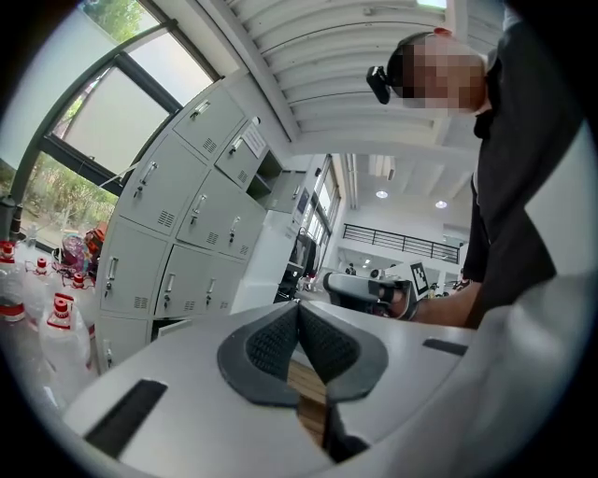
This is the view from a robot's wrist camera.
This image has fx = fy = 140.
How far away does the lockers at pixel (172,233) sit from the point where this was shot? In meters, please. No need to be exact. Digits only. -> 0.56
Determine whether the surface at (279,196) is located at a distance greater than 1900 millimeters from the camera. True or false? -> False
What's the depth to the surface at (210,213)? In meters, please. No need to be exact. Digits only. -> 0.73
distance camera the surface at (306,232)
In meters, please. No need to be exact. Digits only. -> 2.91
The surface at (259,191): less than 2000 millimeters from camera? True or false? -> True
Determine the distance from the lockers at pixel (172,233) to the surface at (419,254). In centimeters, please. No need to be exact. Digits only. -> 759
